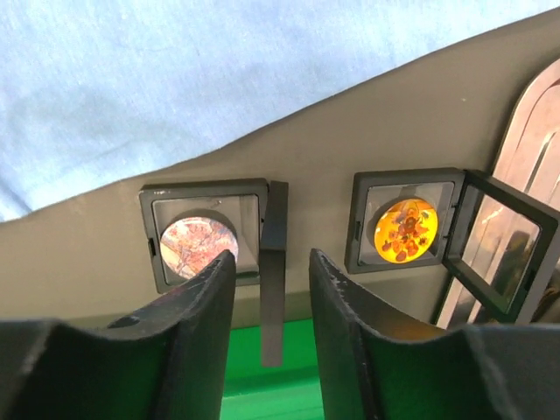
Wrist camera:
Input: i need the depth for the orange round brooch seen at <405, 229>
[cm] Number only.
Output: 21.4
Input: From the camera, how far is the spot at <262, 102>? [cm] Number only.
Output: 17.3
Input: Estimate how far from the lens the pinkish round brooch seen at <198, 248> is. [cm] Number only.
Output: 19.3
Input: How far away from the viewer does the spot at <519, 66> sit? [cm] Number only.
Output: 19.2
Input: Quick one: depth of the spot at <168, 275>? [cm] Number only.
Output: 20.7
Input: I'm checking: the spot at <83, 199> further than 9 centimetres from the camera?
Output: Yes.
